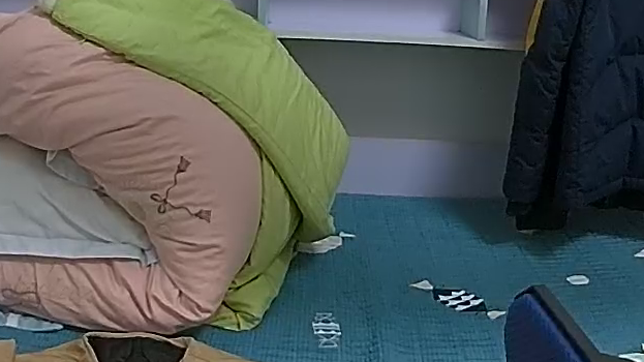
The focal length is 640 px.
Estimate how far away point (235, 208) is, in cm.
93.3
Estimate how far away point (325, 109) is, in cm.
117.5
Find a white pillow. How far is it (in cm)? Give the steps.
Location: (10, 202)
Edges: (43, 256), (46, 158)
Apparent size = sqrt((46 - 43)^2 + (256 - 158)^2) = 98 px
Actual size: about 15.3 cm
Depth = focal length * actual size / apparent size = 640 * 15.3 / 98 = 99.9 cm
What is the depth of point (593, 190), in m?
1.087
